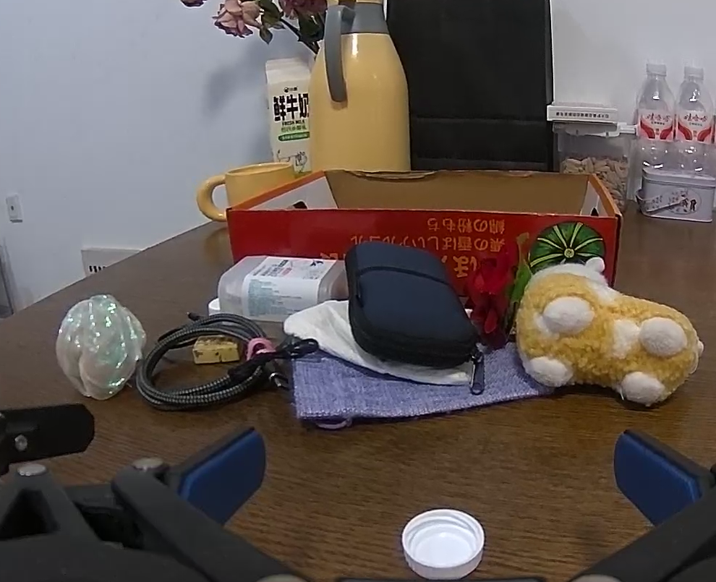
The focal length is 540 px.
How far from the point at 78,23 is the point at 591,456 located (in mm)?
1487

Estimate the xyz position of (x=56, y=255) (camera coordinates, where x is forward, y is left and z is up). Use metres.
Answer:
(1.468, 0.933, 0.112)

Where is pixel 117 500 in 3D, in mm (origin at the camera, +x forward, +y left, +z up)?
(82, 43, -35)

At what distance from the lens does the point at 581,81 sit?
0.757 meters

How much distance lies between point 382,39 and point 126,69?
0.776 m

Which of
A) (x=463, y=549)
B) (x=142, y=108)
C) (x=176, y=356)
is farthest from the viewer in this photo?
(x=142, y=108)

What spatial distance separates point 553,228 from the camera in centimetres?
37.4

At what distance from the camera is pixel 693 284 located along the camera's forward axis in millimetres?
412

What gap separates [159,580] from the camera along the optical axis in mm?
56

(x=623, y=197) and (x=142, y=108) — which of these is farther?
(x=142, y=108)

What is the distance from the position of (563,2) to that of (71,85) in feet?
3.957

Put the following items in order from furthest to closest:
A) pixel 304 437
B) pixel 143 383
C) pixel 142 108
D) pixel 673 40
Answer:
pixel 142 108 → pixel 673 40 → pixel 143 383 → pixel 304 437

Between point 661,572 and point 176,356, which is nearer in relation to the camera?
point 661,572

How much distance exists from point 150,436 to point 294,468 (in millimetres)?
91

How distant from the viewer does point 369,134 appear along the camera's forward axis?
0.681 m

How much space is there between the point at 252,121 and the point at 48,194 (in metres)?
0.805

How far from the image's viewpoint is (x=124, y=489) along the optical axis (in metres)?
0.081

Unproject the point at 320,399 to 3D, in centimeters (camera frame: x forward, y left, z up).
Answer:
(26.7, 2.0, -5.4)

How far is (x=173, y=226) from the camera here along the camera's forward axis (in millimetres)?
1218

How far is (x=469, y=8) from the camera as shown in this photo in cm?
70.0

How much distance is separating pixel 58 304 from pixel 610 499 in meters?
0.515

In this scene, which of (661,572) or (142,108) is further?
(142,108)

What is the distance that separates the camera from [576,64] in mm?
752
